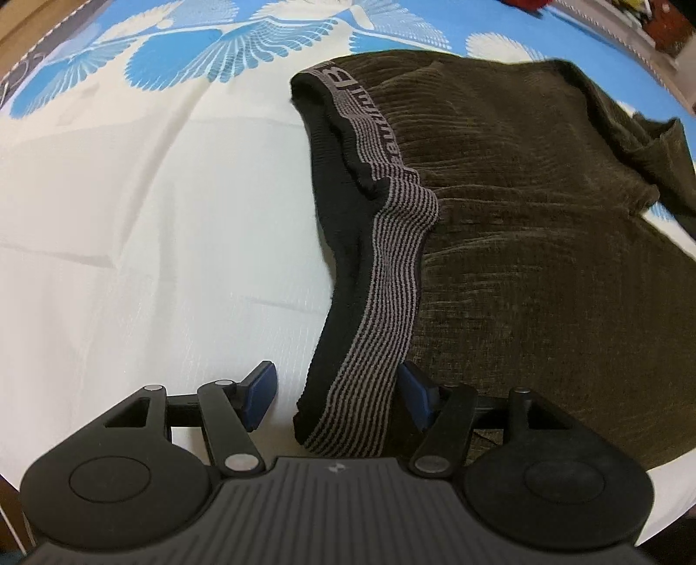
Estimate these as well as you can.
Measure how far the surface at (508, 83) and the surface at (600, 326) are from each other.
That's roughly 268 mm.
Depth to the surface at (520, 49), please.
Approximately 354 mm.
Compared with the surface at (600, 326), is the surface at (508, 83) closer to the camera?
No.
